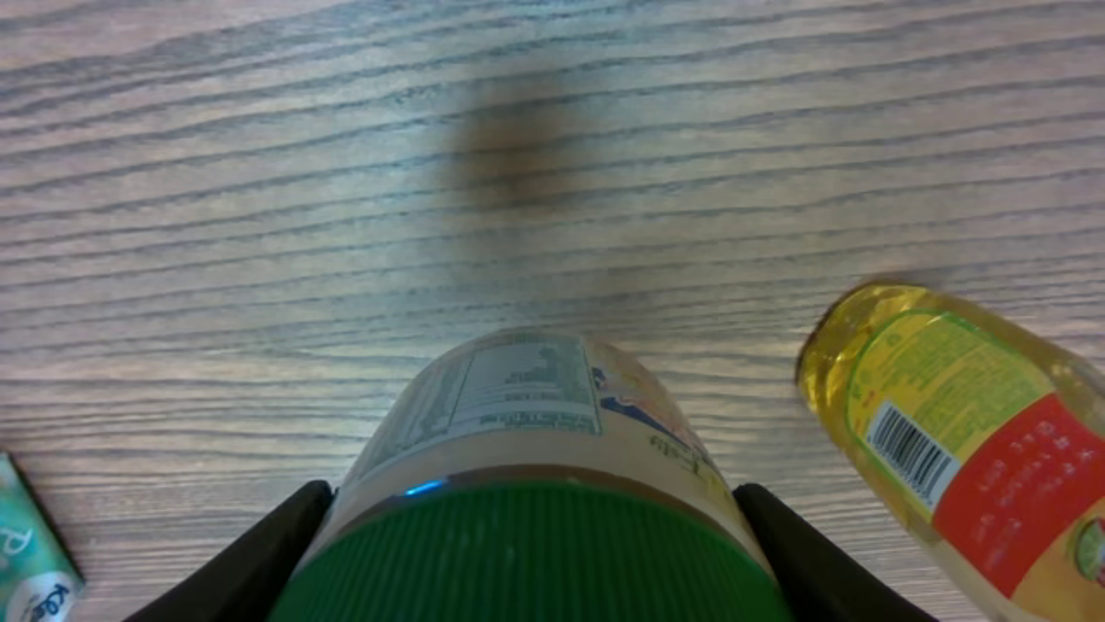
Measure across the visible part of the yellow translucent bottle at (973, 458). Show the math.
Physical size ≈ 6.1 cm
Edge pixels: (904, 523), (1080, 360)
Apparent size = √((1080 − 904)² + (523 − 360)²) = 240 px
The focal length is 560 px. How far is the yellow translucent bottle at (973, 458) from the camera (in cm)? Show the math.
Depth = focal length × physical size / apparent size = 560 × 6.1 / 240 = 14.2 cm
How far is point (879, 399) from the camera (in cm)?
17.1
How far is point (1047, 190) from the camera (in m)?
0.192
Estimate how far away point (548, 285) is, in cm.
19.5
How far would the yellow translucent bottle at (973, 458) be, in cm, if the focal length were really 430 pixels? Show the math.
Depth = focal length × physical size / apparent size = 430 × 6.1 / 240 = 10.9 cm
